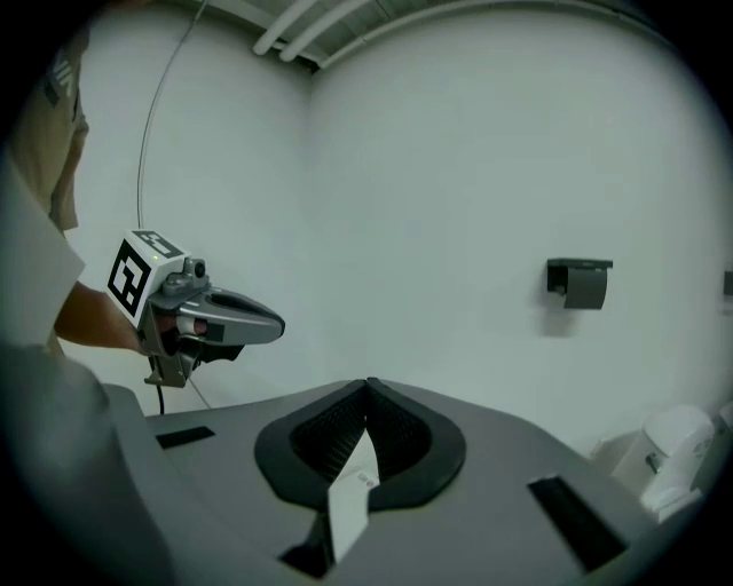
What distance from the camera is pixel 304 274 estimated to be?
87.8cm

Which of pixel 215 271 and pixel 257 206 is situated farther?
pixel 257 206

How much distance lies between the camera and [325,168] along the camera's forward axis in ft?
2.619

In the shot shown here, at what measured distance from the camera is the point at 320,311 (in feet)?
3.119

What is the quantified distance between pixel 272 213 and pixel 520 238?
98.4 centimetres

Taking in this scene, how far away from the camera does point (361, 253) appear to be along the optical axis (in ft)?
2.445

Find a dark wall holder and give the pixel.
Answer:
(578, 282)

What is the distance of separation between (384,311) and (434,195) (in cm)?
48.9

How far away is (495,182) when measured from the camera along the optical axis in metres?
0.422

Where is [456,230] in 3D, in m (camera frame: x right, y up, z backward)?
(0.288, 0.201, -0.521)

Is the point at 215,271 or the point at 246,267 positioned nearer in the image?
the point at 215,271

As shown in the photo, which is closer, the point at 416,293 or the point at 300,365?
the point at 416,293

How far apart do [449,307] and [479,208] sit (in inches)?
13.47

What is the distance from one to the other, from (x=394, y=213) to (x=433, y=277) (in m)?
0.288

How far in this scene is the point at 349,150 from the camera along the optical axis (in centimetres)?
70.0

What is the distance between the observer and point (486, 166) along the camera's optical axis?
0.425 meters

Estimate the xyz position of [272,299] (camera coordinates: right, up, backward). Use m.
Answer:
(-0.443, -0.037, -0.726)

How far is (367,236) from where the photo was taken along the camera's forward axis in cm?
71.7
